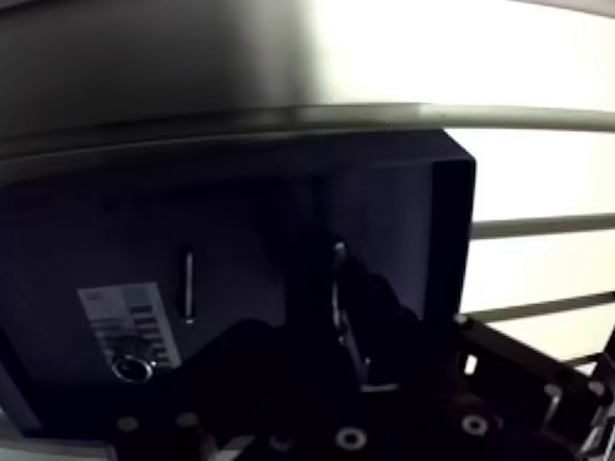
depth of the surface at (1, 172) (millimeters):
156
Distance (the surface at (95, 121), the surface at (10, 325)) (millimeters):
110
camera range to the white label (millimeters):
189
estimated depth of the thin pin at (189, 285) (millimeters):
178
